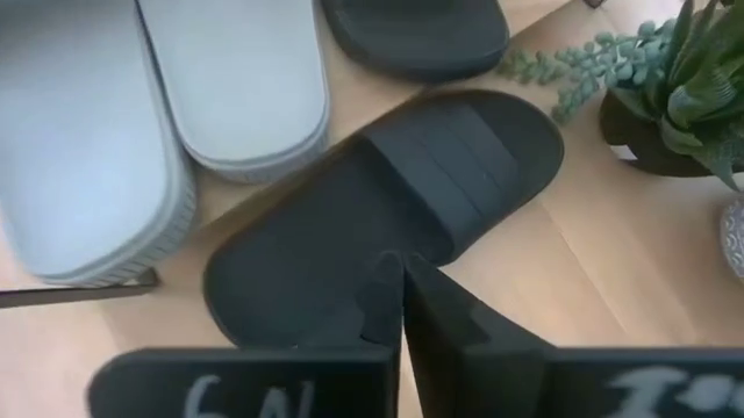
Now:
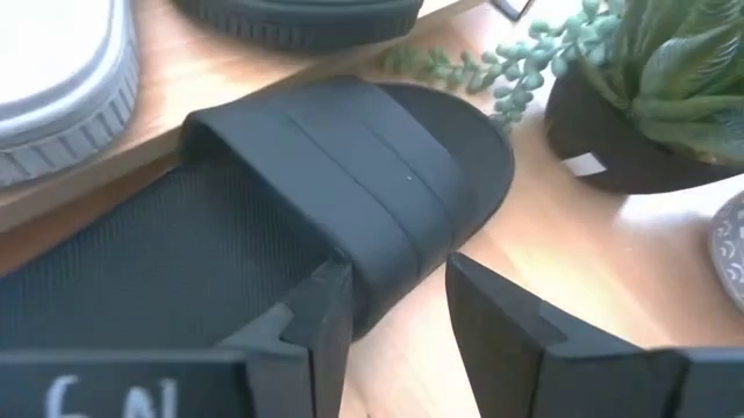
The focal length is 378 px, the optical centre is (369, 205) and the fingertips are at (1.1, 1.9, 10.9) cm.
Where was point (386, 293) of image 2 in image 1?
[463, 242]
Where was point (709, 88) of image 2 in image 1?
[715, 115]
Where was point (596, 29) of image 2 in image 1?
[644, 54]
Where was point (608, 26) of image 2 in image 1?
[652, 55]
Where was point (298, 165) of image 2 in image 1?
[423, 165]
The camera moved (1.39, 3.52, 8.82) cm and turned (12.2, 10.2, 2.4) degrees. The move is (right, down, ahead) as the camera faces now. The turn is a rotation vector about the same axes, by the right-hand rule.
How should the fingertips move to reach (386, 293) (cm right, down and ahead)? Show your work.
Same point in image 1: (463, 242)
Lens distortion: small
With the camera's turn undone = (463, 242) rotated by (-12.2, -10.2, -2.4) degrees = (399, 321)
Parallax in y = 321 - 293 = 28 px
Pixels from centre = 321 - 205 = 116 px
Depth = (focal length × move down - pixels from centre × move ahead) / parallax = (378 × 3.52 - 116 × 8.82) / 28 = (1330.56 - 1023.12) / 28 = 307.44 / 28 = 11.0 cm
Right of the camera = (x - centre x) × depth / focal length = (386 - 369) × 11.0 / 378 = 0.5 cm
Down from the camera = (y - centre y) × depth / focal length = (293 - 205) × 11.0 / 378 = 2.6 cm
From the fingertips = (right, down, depth) - fingertips = (0.5, 2.6, 11.0) - (1.1, 1.9, 10.9) = (-0.6, 0.7, 0.1) cm
Would the fingertips close on that exact spot? yes
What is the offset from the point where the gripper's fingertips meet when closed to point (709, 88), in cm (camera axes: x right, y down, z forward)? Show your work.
Same point in image 1: (715, 115)
Lens distortion: small
With the camera's turn undone = (715, 115) rotated by (-12.2, -10.2, -2.4) degrees = (599, 192)
Parallax in x = 599 - 709 = -110 px
Pixels from centre = 599 - 369 = 230 px
Depth = (focal length × move right - pixels from centre × move ahead) / parallax = (378 × 1.39 - 230 × 8.82) / (-110) = (525.42 - 2028.6) / (-110) = -1503.18 / (-110) = 13.7 cm
Right of the camera ≈ 12.5 cm
Down from the camera ≈ -4.3 cm
From the fingertips = (right, down, depth) - fingertips = (12.5, -4.3, 13.7) - (1.1, 1.9, 10.9) = (11.4, -6.2, 2.8) cm
Would the fingertips close on that exact spot? no
